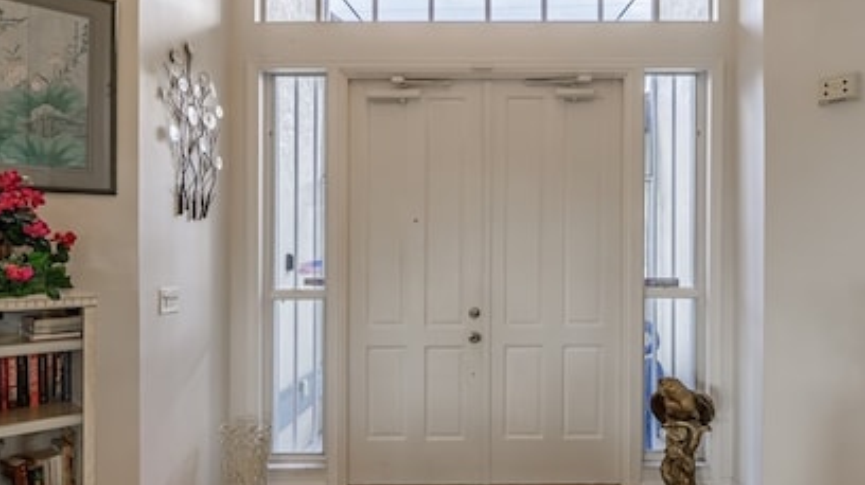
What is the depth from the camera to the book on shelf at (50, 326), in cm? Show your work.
Edges: (25, 329), (83, 325)
Physical size across the view ≈ 19.8 cm
Size in pixels = √((83 - 25)² + (329 - 325)²) = 58 px
Focal length ≈ 630 px
Depth = focal length × physical size / size in pixels = 630 × 19.8 / 58 = 215.1 cm
